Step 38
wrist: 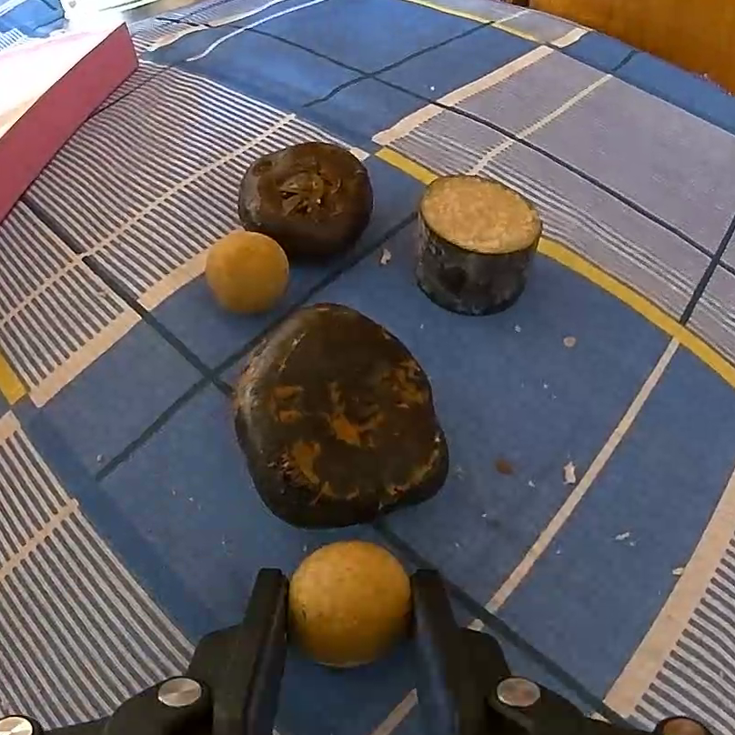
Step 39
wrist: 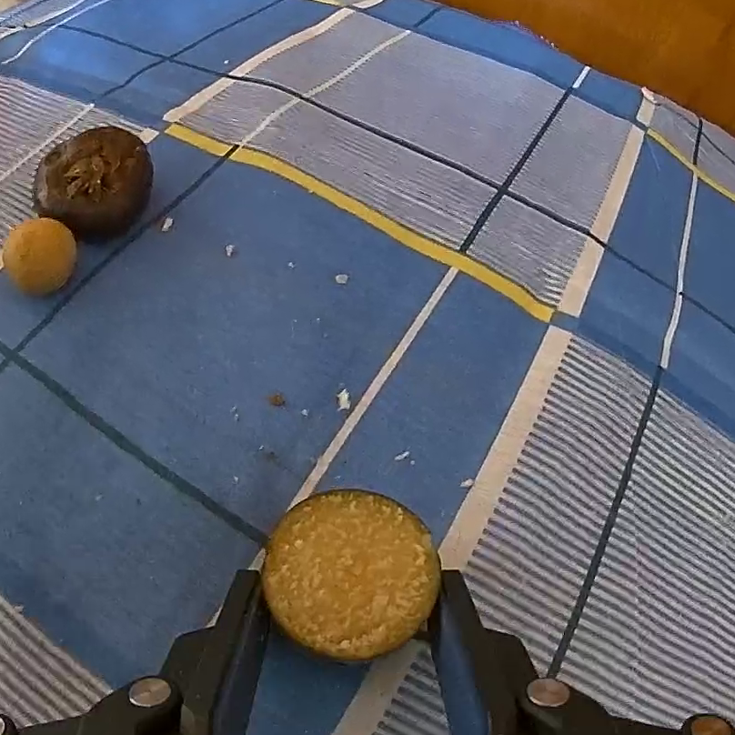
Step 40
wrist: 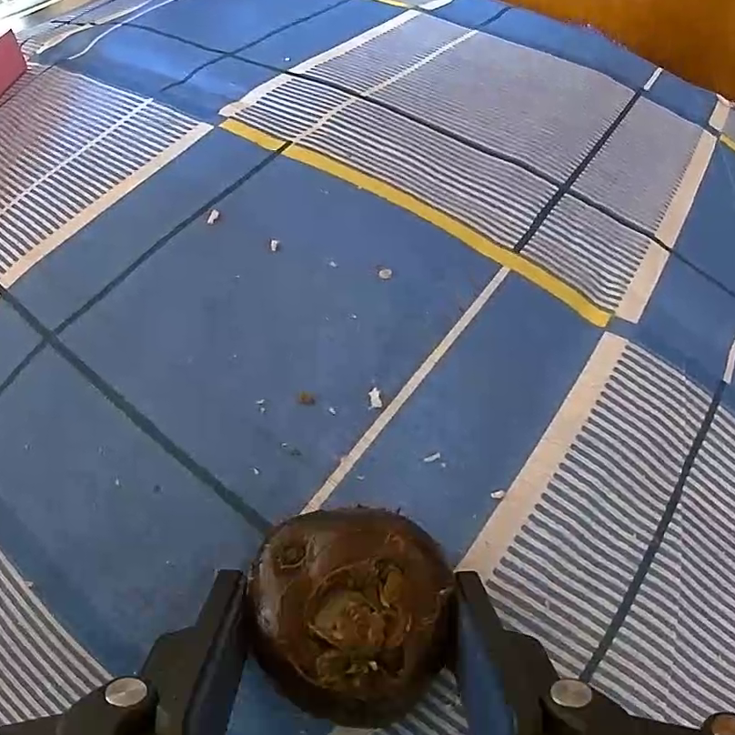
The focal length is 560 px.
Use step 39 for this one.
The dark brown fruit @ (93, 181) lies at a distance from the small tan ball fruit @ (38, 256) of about 3 cm.
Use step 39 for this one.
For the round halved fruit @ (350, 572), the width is 4 cm.
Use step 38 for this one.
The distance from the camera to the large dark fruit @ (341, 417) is 11 cm.
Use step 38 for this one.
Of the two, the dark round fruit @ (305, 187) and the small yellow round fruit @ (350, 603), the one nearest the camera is the small yellow round fruit.
